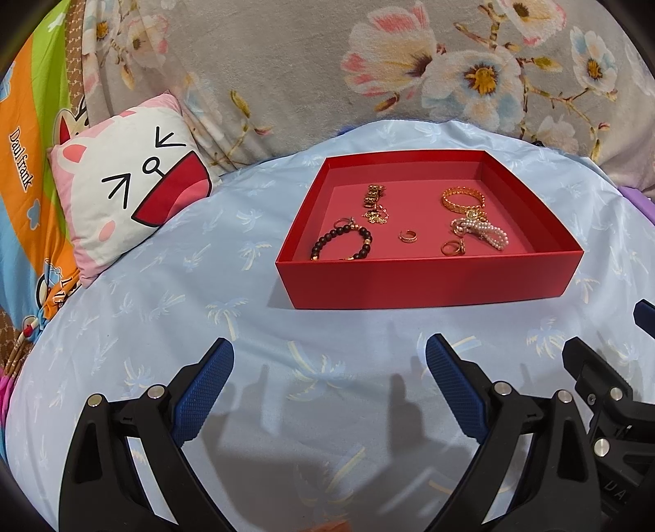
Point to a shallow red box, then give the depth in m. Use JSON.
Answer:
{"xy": [426, 282], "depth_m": 0.159}

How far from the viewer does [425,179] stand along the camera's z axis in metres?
0.336

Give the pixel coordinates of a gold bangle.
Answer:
(463, 199)

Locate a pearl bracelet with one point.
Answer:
(483, 232)

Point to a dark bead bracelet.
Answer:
(342, 244)

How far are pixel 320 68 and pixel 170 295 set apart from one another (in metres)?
0.437

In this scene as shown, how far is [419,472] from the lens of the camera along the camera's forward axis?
9.0 centimetres

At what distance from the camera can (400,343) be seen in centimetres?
15.7

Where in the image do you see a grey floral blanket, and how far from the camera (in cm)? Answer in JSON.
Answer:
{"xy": [369, 70], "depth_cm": 34.4}

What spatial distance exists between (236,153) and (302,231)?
41.0 centimetres

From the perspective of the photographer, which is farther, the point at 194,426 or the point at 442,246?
the point at 442,246

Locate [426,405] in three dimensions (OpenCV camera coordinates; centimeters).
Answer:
(5.6, 8.0, 12.0)

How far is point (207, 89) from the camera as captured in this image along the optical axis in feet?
1.296

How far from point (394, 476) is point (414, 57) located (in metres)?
0.526

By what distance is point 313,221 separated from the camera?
26.1 centimetres

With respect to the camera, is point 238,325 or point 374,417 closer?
point 374,417

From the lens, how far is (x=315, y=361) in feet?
0.511

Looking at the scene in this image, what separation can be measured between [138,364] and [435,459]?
0.240 metres

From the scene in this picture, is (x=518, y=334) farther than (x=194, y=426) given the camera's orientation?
Yes

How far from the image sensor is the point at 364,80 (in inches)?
14.24

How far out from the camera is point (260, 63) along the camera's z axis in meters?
0.347

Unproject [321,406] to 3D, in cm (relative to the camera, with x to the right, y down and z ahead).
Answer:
(-0.4, 8.3, 13.1)
